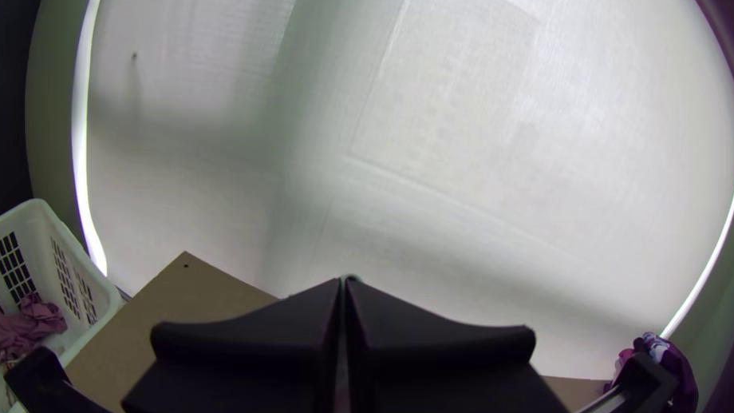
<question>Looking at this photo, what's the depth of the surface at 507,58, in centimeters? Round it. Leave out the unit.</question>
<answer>26</answer>
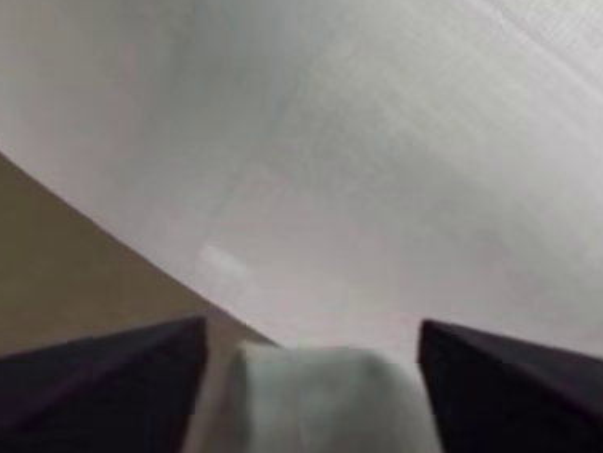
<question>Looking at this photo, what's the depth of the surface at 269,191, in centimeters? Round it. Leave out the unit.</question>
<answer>33</answer>
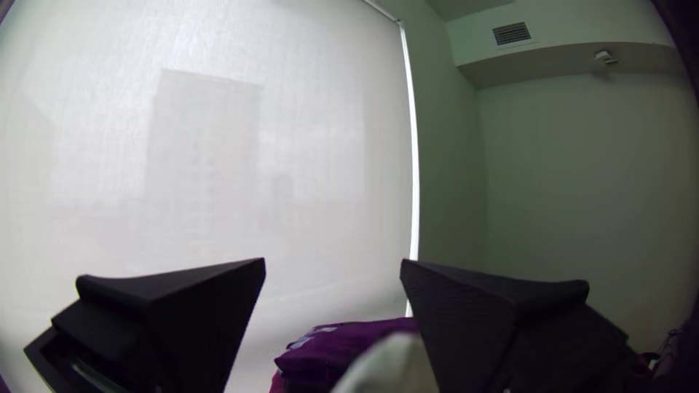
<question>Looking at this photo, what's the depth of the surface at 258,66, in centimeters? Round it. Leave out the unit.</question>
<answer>49</answer>
